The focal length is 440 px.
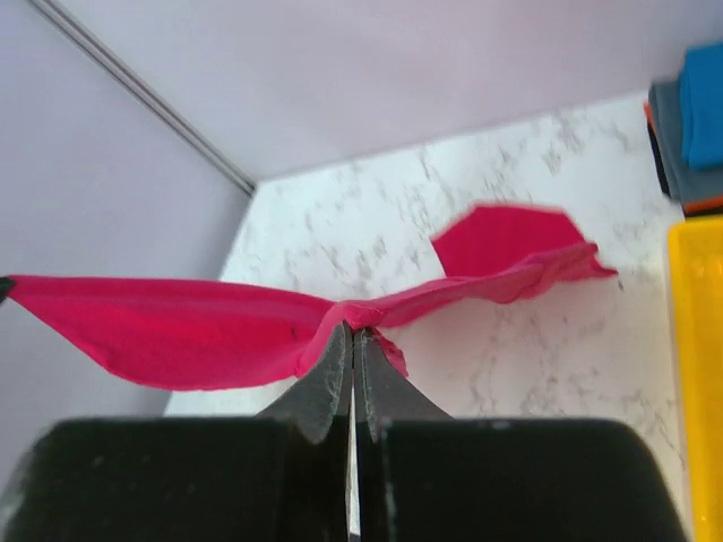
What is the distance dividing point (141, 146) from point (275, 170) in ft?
1.002

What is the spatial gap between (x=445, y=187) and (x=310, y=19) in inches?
14.25

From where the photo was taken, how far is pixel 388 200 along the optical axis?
87.3 centimetres

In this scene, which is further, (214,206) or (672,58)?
(214,206)

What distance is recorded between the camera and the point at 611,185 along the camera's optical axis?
64.0cm

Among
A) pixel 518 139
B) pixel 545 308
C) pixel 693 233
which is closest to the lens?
pixel 693 233

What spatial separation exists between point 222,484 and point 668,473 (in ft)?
1.844

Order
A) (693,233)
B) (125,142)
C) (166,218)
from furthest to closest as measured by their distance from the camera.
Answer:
(166,218)
(125,142)
(693,233)

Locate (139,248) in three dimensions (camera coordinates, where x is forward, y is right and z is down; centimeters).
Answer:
(94.6, -47.7, -4.9)

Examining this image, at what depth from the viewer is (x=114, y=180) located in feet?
2.971

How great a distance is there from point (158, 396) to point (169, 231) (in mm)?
369

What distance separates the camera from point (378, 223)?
85.5 cm

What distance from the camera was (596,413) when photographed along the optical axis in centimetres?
50.8

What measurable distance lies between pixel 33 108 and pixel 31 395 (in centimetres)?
51.4

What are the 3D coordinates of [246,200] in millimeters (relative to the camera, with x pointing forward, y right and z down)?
(1196, -312, -190)

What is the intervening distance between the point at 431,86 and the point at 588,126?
0.884 feet

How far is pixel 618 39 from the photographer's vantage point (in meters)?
0.632

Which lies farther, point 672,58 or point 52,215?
point 52,215

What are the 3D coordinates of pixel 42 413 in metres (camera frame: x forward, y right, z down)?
(0.780, -0.571, 0.255)

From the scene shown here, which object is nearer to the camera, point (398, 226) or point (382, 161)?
point (398, 226)

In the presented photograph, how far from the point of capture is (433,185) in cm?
82.9

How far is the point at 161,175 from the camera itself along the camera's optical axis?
99.2 centimetres

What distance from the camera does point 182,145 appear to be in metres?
1.041
